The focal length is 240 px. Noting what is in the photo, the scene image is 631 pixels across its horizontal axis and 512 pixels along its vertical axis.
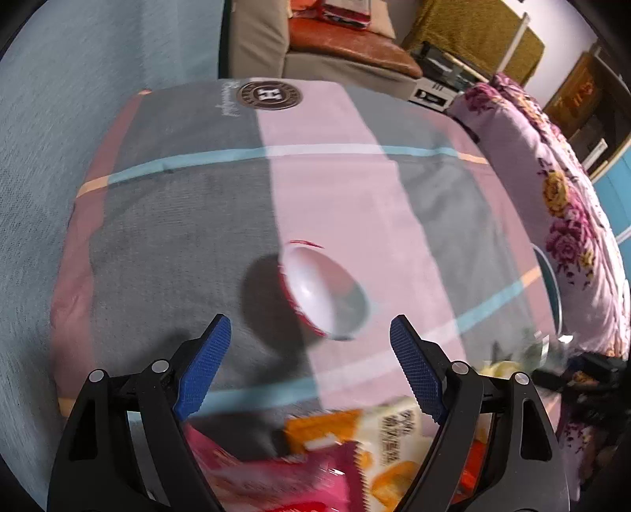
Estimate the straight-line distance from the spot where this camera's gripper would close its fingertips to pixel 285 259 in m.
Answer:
0.04

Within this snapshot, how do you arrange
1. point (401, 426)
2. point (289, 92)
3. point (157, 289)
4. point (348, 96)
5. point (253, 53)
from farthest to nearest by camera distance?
point (253, 53), point (348, 96), point (289, 92), point (157, 289), point (401, 426)

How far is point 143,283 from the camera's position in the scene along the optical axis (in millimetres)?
141

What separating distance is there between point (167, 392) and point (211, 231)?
0.418 feet

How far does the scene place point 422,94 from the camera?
44.65 inches

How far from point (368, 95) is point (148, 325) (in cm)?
39.7

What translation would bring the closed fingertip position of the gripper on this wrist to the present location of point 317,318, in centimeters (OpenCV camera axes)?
(0.5, 0.1, 0.6)

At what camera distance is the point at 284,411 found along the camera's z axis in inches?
5.09

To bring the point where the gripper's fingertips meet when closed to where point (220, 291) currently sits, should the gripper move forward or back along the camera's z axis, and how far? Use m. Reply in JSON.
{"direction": "forward", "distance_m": 0.023}

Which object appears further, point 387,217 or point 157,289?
point 387,217

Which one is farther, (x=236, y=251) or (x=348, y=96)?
(x=348, y=96)

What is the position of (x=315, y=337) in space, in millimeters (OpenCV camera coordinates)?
(4, 53, 154)

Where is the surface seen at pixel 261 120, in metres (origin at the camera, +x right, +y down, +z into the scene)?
(-0.052, -0.149, 0.232)

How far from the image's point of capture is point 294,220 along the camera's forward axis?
0.19m

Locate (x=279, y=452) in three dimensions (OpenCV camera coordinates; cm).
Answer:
(-1.9, 12.5, 11.6)

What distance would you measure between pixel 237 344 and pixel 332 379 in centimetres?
6.6

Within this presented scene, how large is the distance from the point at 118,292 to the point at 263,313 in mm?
109

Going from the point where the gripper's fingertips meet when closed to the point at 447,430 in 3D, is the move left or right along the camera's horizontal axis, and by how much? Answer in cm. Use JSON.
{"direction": "right", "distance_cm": 3.8}

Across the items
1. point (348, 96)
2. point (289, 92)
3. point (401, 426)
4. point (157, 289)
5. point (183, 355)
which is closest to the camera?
point (183, 355)

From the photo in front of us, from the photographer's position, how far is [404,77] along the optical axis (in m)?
0.83

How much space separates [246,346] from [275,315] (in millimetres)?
29

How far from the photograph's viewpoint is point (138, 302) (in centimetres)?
13.5

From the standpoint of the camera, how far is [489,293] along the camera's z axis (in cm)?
20.2

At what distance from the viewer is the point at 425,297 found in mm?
184

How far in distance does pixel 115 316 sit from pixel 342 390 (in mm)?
165

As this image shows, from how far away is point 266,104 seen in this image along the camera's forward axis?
0.25m

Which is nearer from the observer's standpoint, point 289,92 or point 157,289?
point 157,289
